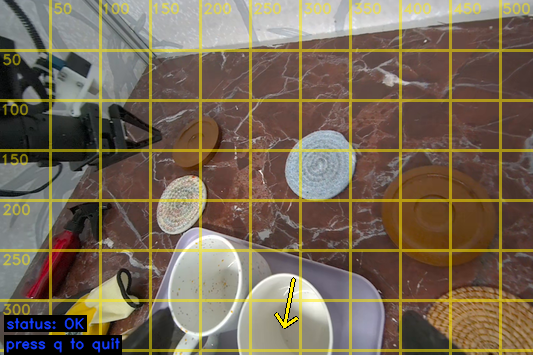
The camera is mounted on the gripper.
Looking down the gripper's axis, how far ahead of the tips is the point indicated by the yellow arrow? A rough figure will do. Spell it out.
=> twelve centimetres
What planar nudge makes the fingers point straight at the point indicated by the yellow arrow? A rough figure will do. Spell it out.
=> one centimetre right; seventeen centimetres down
